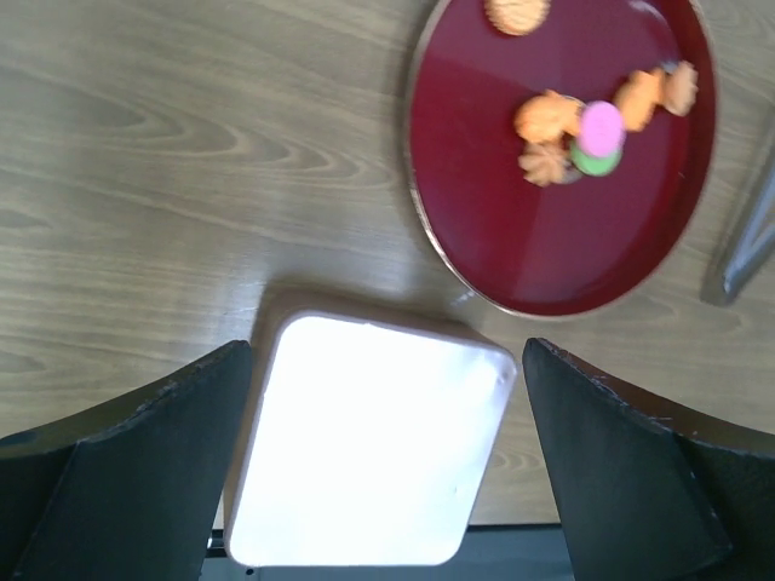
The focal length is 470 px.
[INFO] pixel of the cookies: column 551, row 121
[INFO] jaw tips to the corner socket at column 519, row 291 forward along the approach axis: corner socket not found
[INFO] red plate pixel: column 545, row 260
